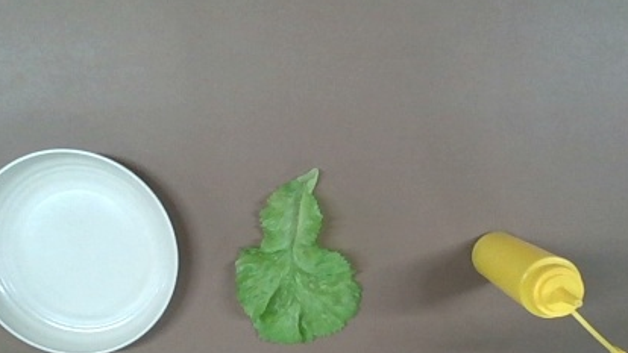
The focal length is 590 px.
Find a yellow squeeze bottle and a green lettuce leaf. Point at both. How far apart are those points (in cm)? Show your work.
Yellow squeeze bottle: pixel (536, 278), depth ≈ 43.1 cm
Green lettuce leaf: pixel (299, 293), depth ≈ 56.7 cm
Difference in the image plane ≈ 17.8 cm
Depth difference = 56.7 - 43.1 = 13.6 cm
Distance = sqrt(difference in the image plane^2 + depth difference^2) = sqrt(17.8^2 + 13.6^2) = 22.4 cm
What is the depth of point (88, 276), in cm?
56.9
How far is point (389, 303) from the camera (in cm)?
58.3
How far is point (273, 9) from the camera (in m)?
0.527
